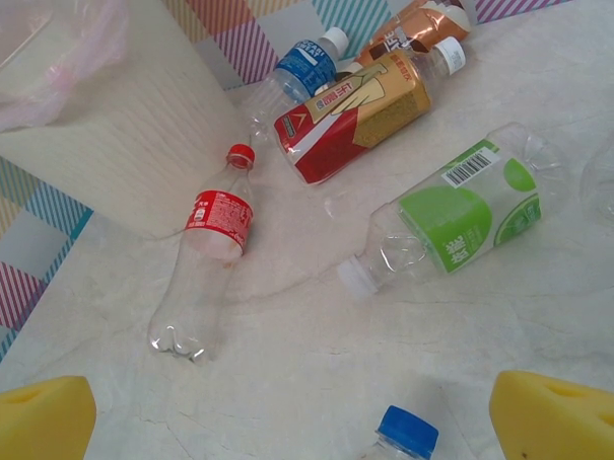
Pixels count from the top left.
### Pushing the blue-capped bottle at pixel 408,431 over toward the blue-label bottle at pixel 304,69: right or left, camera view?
Left.

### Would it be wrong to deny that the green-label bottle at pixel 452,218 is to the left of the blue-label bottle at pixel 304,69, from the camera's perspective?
No.

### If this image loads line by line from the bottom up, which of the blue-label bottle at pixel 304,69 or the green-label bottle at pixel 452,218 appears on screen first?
The green-label bottle.

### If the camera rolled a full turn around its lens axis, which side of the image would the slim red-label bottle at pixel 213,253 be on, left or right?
Left.

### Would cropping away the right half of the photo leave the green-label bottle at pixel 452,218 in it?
No.

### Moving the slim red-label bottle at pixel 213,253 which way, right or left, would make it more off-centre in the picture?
Left.

